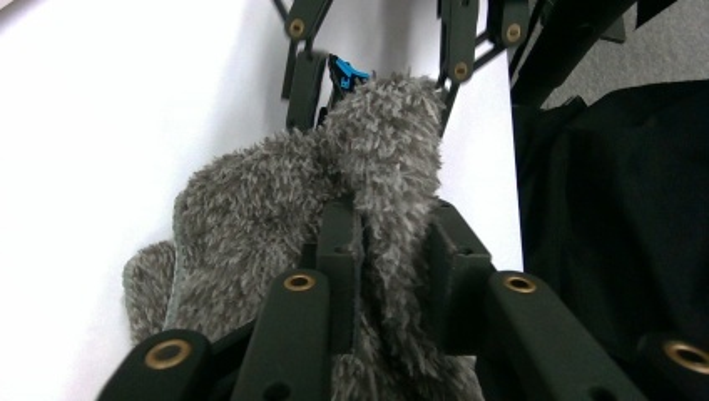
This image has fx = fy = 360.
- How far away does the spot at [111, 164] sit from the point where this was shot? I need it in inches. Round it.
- 7 inches
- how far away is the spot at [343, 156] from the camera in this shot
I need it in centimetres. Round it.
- 10 centimetres
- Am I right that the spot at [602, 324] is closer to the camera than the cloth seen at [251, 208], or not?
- No
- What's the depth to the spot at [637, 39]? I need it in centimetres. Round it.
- 118 centimetres
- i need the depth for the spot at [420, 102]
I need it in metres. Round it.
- 0.10 metres
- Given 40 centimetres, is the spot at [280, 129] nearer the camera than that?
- Yes
